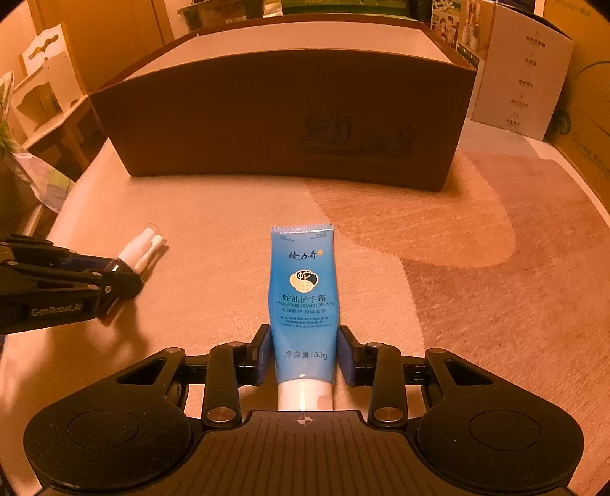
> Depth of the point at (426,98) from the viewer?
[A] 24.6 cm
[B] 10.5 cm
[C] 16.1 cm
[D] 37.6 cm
[C] 16.1 cm
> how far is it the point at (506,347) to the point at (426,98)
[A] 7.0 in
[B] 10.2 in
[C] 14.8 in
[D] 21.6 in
[A] 7.0 in
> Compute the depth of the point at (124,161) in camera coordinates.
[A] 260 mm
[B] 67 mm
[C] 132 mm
[A] 260 mm
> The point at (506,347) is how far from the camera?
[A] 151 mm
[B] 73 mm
[A] 151 mm
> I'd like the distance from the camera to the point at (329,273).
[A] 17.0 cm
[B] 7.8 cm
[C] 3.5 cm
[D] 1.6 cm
[A] 17.0 cm
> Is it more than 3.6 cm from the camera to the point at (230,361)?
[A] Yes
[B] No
[A] Yes
